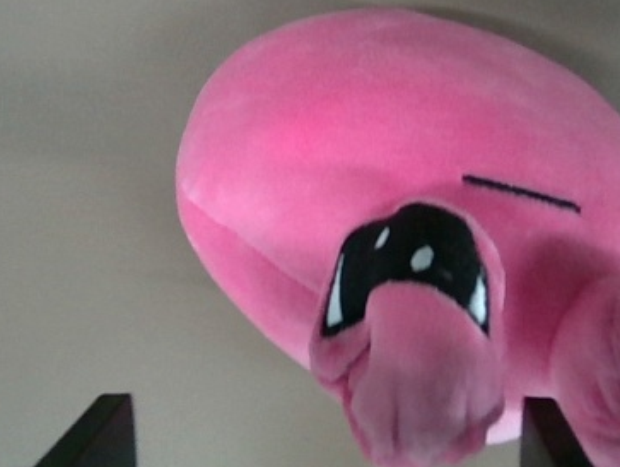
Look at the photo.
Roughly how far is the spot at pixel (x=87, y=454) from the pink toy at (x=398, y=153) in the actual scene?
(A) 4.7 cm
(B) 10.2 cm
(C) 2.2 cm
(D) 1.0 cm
B
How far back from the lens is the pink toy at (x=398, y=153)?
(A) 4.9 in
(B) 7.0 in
B
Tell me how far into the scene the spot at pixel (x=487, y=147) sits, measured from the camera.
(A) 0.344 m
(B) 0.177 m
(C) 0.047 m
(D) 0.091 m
B
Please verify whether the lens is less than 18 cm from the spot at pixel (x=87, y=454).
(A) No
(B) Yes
B
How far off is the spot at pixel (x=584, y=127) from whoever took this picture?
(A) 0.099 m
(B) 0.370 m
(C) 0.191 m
C
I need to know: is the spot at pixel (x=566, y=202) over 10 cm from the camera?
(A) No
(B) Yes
B
